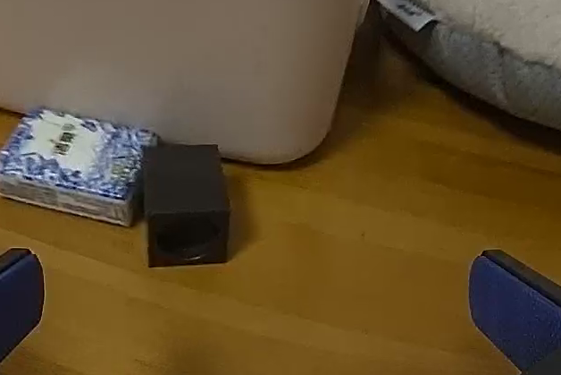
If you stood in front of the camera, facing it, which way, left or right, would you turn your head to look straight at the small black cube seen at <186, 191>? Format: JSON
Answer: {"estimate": "right"}
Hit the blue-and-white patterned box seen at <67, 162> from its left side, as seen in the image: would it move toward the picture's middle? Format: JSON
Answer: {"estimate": "yes"}
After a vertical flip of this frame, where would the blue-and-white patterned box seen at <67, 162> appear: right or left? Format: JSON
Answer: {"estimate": "left"}
